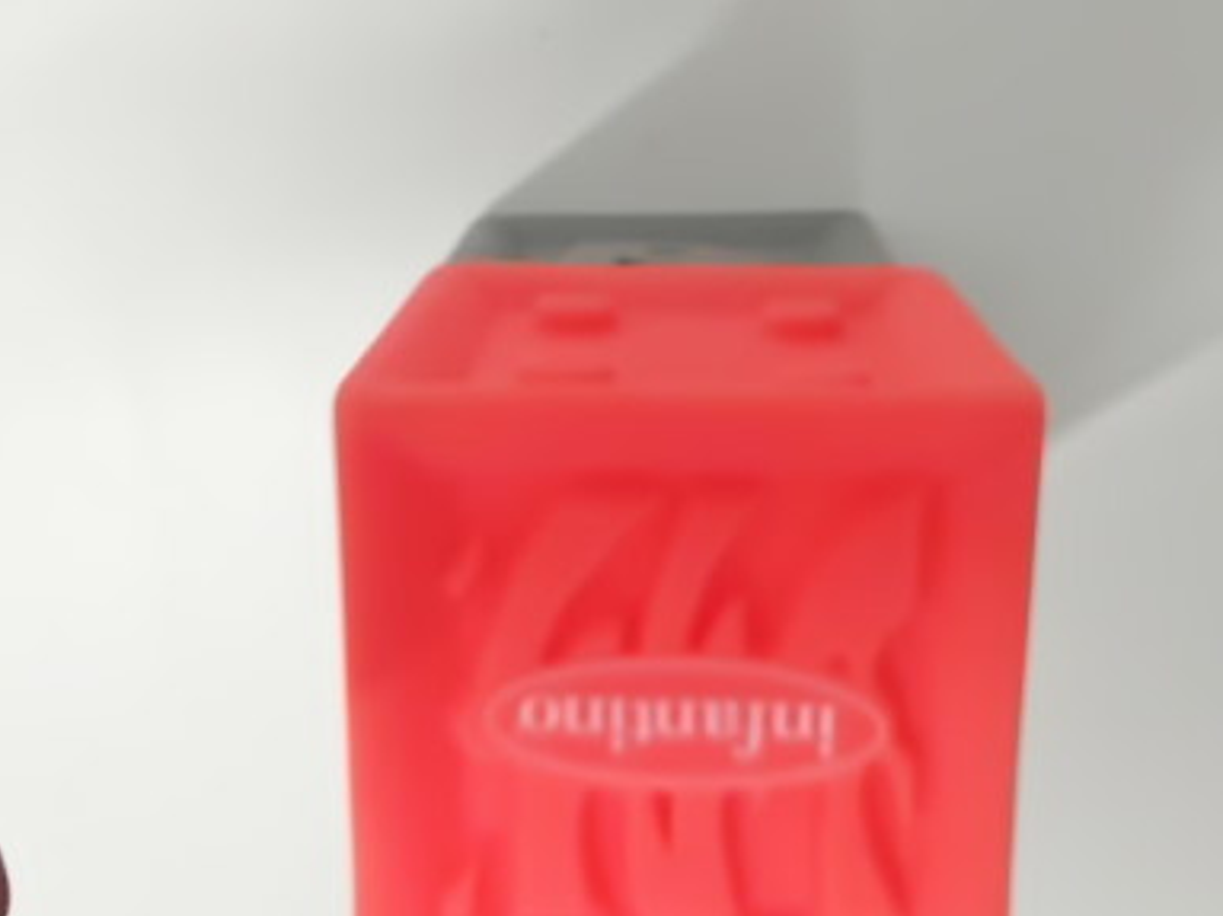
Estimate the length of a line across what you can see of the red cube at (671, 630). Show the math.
True span: about 5.3 cm
Endpoints: (349, 630), (1023, 630)
Apparent span = 1023 - 349 = 674 px
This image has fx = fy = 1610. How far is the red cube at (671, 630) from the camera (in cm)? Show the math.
Depth = focal length * true span / apparent span = 1610 * 5.3 / 674 = 12.7 cm
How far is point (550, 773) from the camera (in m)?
0.130
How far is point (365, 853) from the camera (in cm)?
13.2
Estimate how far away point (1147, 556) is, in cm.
24.0
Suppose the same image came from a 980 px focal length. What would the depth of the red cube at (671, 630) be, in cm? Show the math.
Depth = focal length * true span / apparent span = 980 * 5.3 / 674 = 7.7 cm
